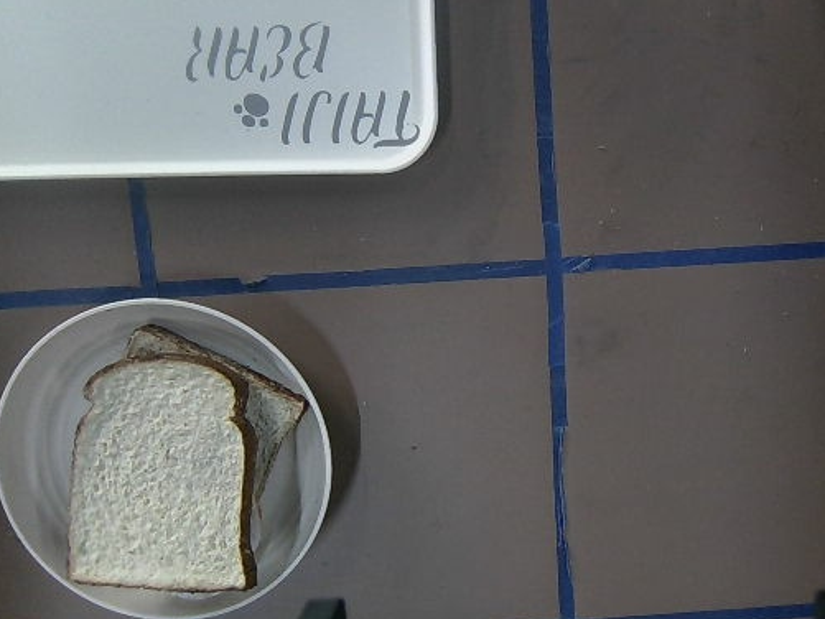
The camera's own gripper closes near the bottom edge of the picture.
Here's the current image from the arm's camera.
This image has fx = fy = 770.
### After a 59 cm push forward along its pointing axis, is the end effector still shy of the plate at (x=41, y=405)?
No

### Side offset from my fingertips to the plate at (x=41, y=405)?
29.9 cm left or so.

